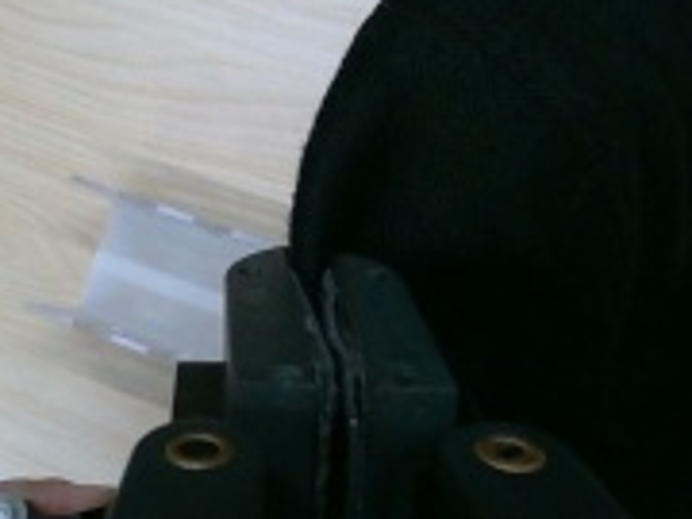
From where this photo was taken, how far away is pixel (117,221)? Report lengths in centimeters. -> 44.3 cm from the camera.
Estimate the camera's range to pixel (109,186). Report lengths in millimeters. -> It's 444 mm away.
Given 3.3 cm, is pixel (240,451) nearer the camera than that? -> no
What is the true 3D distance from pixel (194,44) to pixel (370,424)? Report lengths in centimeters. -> Close to 40.6 cm.
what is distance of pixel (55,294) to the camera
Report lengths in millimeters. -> Maybe 443 mm.
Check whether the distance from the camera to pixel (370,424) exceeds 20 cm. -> no
